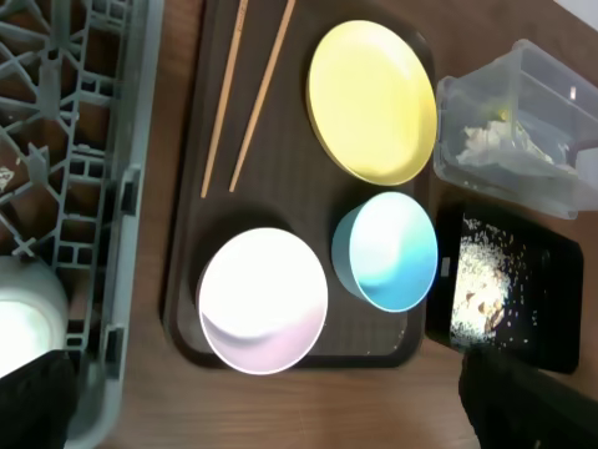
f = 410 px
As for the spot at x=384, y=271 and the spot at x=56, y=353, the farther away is the spot at x=384, y=271.
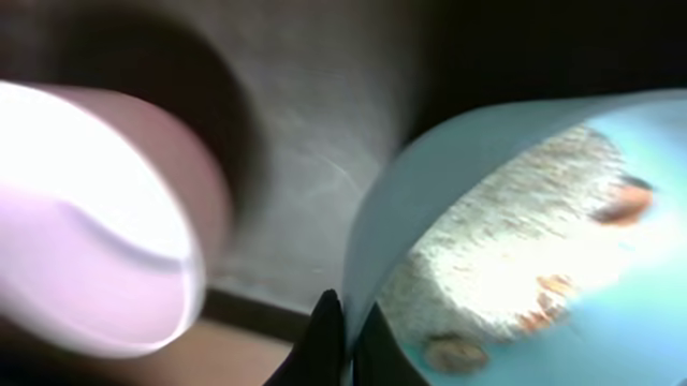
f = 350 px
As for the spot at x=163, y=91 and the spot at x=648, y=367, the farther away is the spot at x=163, y=91.
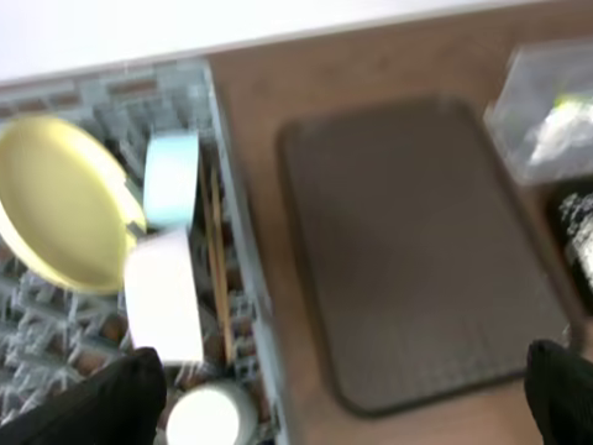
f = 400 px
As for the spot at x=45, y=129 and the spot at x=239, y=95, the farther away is the spot at x=239, y=95.
